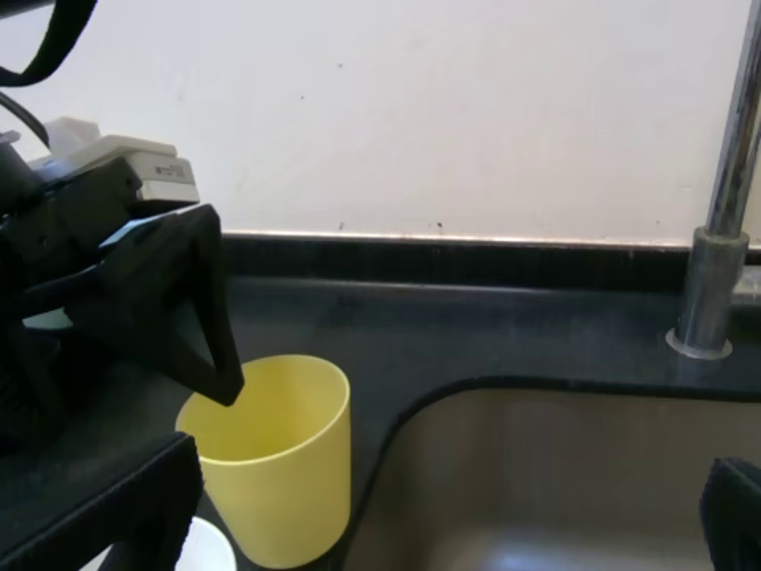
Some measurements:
Question: For a robot that picked up the yellow cup, which way would it carry it to reach the faucet, left or right in the frame?
A. right
B. left
Answer: A.

Question: In this photo, which way must the yellow cup travel vertically to reach the faucet: up or down?
A. up
B. down
Answer: A.

